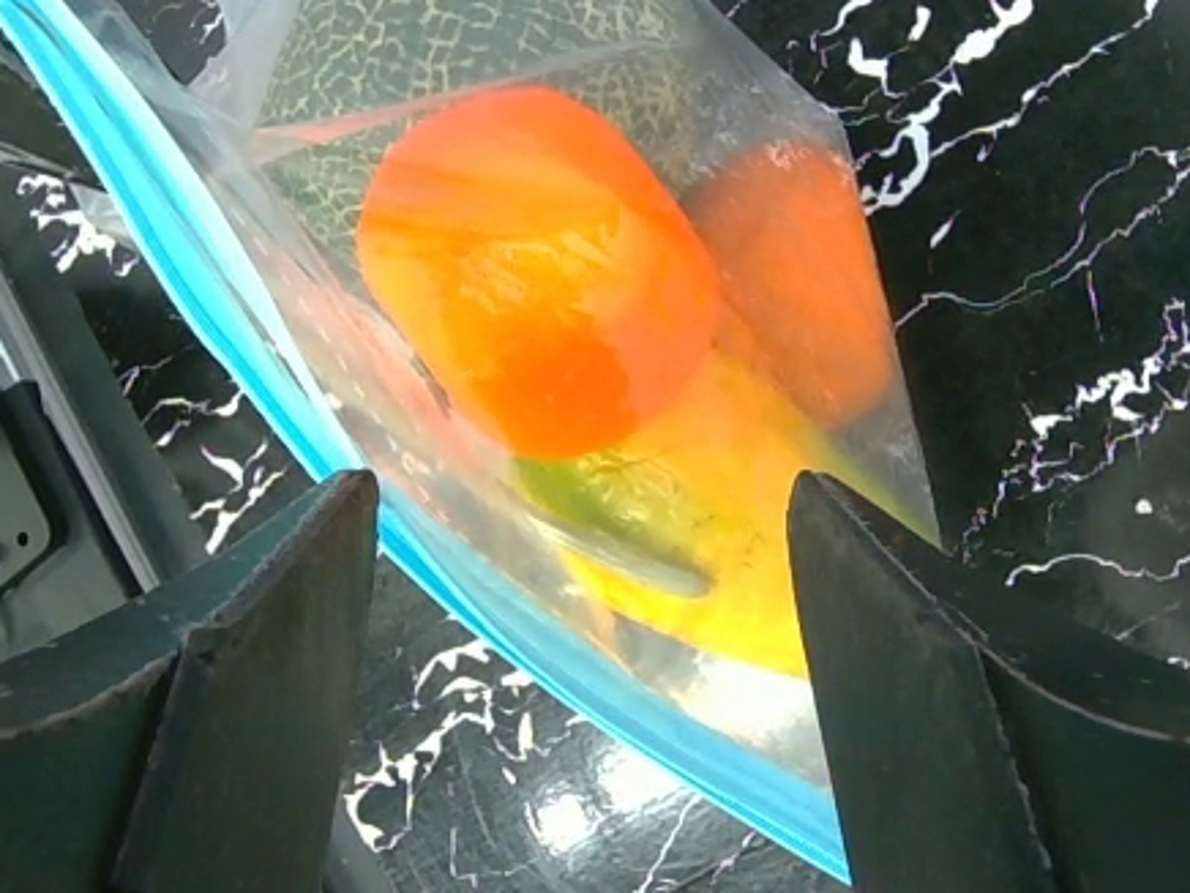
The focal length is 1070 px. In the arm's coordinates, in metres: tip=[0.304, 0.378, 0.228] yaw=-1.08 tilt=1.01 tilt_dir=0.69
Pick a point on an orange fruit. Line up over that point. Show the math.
Orange fruit: pixel (530, 252)
Going straight down, the gripper lands at: (684, 491)
Gap right in the image ≈ -0.019 m
Gap up in the image ≈ 0.042 m
Image right, in the arm's axes = (cos(yaw), sin(yaw)) = (cos(-1.08), sin(-1.08)) = (0.471, -0.882)
Image up, in the arm's axes = (-sin(yaw), cos(yaw)) = (0.882, 0.471)
Move = gap right × image right + gap up × image up = -0.019 × (0.471, -0.882) + 0.042 × (0.882, 0.471) = (0.028, 0.037) m
Target = tip + move = (0.304, 0.378) + (0.028, 0.037) = (0.332, 0.415) m
Length of the move = √(0.028² + 0.037²) = 0.046 m
Lined up already (within 0.02 m)? 0.046 ≥ 0.02, so no
